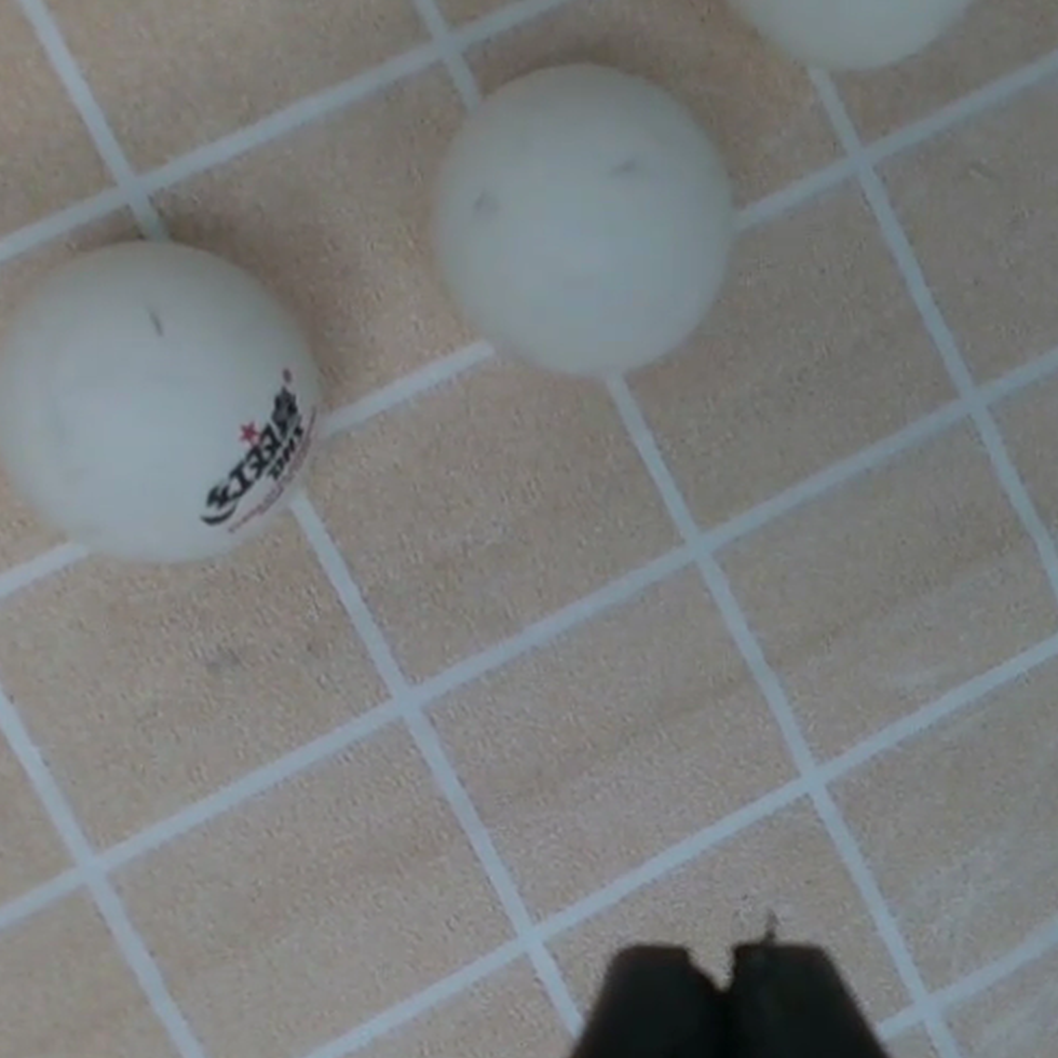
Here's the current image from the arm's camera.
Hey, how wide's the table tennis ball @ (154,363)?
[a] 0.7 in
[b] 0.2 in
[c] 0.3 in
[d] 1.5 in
[d]
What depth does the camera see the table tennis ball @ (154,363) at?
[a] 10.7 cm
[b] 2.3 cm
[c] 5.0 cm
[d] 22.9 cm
[d]
